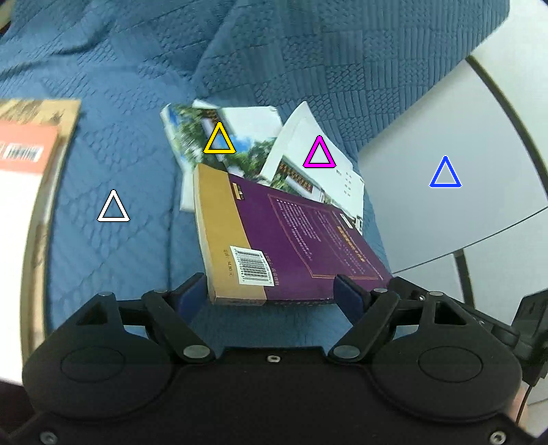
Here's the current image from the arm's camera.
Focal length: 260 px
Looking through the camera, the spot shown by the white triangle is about 7.9 inches away.
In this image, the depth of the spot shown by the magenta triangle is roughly 16.3 inches.
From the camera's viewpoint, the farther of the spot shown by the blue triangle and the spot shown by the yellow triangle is the spot shown by the blue triangle.
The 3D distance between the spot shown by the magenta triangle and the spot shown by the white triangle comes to 12.7 inches.
